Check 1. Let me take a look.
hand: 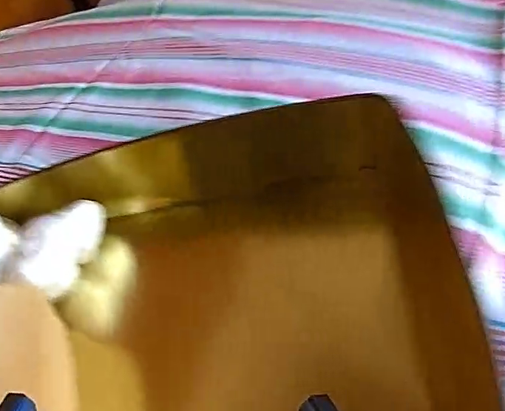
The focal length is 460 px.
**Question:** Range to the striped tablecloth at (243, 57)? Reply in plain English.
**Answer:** Depth: 13.5 in.

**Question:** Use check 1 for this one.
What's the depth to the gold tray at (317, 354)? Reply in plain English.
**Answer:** Looks like 7.3 in.

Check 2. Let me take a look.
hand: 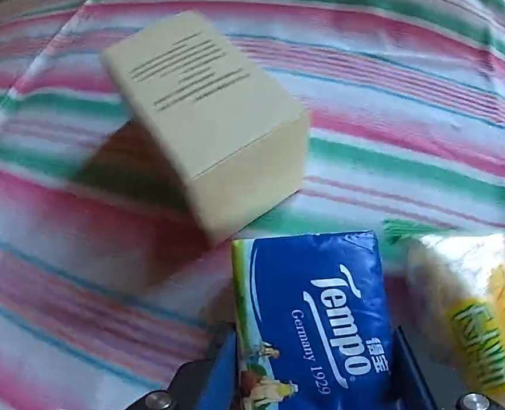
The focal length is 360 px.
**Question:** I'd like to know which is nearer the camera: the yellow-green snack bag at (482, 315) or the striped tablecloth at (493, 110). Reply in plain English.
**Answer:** The nearer one is the yellow-green snack bag.

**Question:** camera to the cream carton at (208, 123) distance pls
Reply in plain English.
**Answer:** Depth: 4.3 in.

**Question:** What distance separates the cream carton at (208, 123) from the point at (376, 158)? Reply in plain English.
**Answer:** Approximately 3.1 in.

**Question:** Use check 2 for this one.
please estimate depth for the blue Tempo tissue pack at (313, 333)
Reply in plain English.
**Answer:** That's 3.8 in.

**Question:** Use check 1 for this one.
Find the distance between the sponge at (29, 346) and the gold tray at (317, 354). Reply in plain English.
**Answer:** Estimated: 5.0 in.

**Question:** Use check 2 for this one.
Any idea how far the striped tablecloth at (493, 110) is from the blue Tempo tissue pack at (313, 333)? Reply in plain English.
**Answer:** Around 6.3 in.

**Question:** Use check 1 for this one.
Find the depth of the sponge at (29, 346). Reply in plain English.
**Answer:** Looks like 6.9 in.

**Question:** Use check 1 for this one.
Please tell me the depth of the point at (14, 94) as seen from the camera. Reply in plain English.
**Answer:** I'd estimate 16.1 in.

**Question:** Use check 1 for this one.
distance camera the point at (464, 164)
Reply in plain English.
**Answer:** Depth: 9.4 in.

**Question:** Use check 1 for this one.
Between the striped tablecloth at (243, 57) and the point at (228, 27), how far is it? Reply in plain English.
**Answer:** ~2.2 in

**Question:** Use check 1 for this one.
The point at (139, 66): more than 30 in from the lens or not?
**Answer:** no

